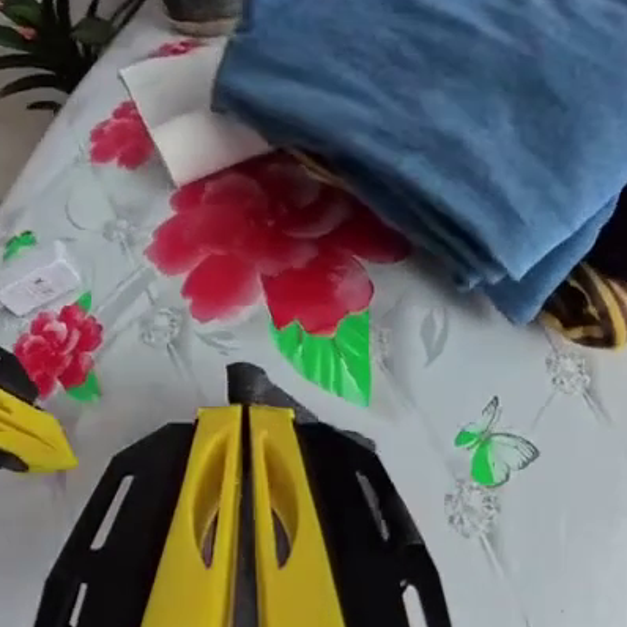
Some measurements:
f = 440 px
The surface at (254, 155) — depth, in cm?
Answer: 33.8 cm
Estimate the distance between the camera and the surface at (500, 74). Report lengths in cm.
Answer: 17.4 cm
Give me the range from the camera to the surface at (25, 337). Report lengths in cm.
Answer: 26.9 cm
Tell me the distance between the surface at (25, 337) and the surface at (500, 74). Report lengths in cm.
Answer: 32.1 cm
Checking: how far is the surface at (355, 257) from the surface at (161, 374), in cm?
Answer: 14.2 cm
